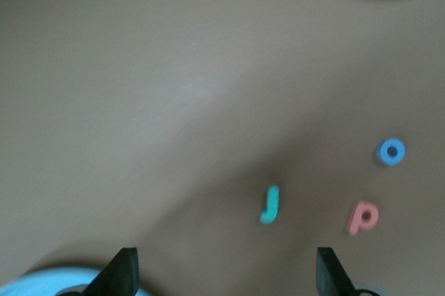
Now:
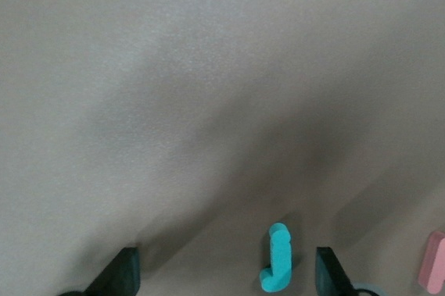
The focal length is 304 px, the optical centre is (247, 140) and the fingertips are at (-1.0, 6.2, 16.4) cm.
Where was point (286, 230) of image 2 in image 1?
[276, 190]
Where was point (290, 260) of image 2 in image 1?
[277, 206]
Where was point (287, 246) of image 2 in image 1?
[276, 198]
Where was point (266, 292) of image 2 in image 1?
[262, 223]
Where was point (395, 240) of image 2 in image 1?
[334, 203]
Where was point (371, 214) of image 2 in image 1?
[322, 187]
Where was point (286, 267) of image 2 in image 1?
[275, 210]
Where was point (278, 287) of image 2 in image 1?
[269, 221]
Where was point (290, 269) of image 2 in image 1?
[277, 211]
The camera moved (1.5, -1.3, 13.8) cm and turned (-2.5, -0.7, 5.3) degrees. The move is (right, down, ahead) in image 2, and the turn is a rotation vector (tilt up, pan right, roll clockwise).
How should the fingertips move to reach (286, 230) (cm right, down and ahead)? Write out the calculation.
Same point in image 1: (276, 190)
Lens distortion: small
Without the rotation = (276, 190) rotated by (2.5, 0.7, -5.3) degrees = (283, 173)
Parallax in y = 173 - 230 = -57 px
Pixels from centre = 173 - 140 = 33 px
Depth = (focal length * move down - pixels from centre * move ahead) / parallax = (304 * (-1.3) - 33 * 13.8) / (-57) = (-395.2 - 455.4) / (-57) = -850.6 / (-57) = 14.9 cm
Right of the camera = (x - centre x) * depth / focal length = (286 - 247) * 14.9 / 304 = 1.9 cm
Down from the camera = (y - centre y) * depth / focal length = (230 - 140) * 14.9 / 304 = 4.4 cm
From the fingertips = (right, down, depth) - fingertips = (1.9, 4.4, 14.9) - (-1.0, 6.2, 16.4) = (2.9, -1.8, -1.5) cm
Would closing now pinch that exact spot? no
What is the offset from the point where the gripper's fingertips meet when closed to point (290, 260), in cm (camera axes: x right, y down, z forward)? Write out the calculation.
Same point in image 1: (277, 206)
Lens distortion: small
Without the rotation = (277, 206) rotated by (2.5, 0.7, -5.3) degrees = (286, 189)
Parallax in y = 189 - 260 = -71 px
Pixels from centre = 189 - 140 = 49 px
Depth = (focal length * move down - pixels from centre * move ahead) / parallax = (304 * (-1.3) - 49 * 13.8) / (-71) = (-395.2 - 676.2) / (-71) = -1071.4 / (-71) = 15.1 cm
Right of the camera = (x - centre x) * depth / focal length = (290 - 247) * 15.1 / 304 = 2.1 cm
Down from the camera = (y - centre y) * depth / focal length = (260 - 140) * 15.1 / 304 = 6.0 cm
From the fingertips = (right, down, depth) - fingertips = (2.1, 6.0, 15.1) - (-1.0, 6.2, 16.4) = (3.1, -0.2, -1.3) cm
Would closing now pinch that exact spot? maybe
